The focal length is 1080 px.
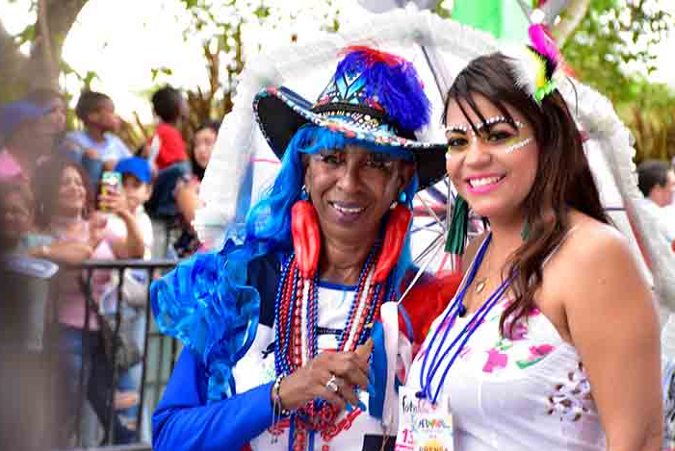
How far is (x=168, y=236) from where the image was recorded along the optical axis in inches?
277

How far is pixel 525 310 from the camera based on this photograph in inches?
83.2

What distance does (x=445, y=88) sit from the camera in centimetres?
291

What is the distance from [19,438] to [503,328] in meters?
1.35

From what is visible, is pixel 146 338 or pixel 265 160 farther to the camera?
pixel 146 338

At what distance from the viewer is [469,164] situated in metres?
2.26

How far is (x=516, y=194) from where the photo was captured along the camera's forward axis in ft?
7.34

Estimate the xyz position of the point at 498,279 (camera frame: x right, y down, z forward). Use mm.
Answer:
(340, 114, 2274)

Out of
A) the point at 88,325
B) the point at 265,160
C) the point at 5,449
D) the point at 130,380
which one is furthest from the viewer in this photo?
the point at 130,380

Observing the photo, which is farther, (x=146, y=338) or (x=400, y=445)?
(x=146, y=338)

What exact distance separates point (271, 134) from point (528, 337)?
3.36 feet

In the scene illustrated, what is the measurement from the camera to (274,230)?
2.69m

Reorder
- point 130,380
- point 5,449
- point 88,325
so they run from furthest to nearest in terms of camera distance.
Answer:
1. point 130,380
2. point 88,325
3. point 5,449

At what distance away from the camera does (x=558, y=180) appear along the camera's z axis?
86.8 inches

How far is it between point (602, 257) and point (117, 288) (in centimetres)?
362

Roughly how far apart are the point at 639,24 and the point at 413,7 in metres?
9.34

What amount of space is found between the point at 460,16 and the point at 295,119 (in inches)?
129

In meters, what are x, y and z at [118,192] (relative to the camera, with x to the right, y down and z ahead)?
(-1.17, -0.18, 5.76)

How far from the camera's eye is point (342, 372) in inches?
92.7

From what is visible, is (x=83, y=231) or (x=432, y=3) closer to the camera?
(x=83, y=231)

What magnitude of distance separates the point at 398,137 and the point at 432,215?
2.27ft

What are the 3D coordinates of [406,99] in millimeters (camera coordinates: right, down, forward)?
(175, -318, 2715)

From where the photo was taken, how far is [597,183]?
2.49 meters
